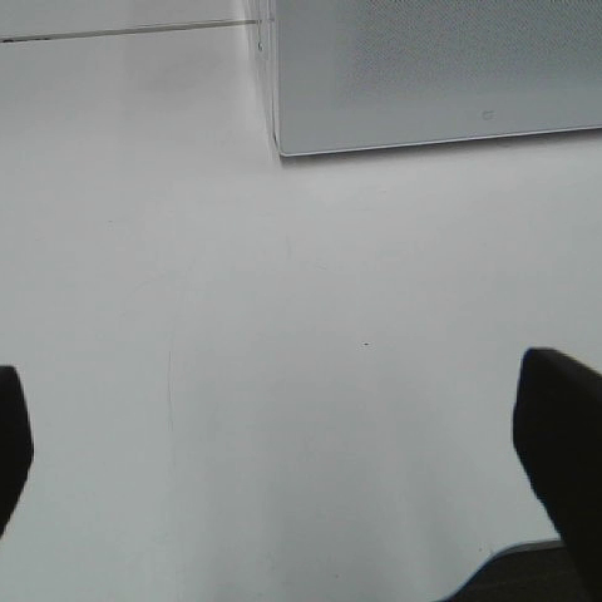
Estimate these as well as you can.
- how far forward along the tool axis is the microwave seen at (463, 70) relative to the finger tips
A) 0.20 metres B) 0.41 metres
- B)
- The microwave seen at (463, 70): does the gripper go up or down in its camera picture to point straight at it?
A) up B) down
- A)
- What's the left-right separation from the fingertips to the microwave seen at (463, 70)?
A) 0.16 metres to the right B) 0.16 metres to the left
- A)
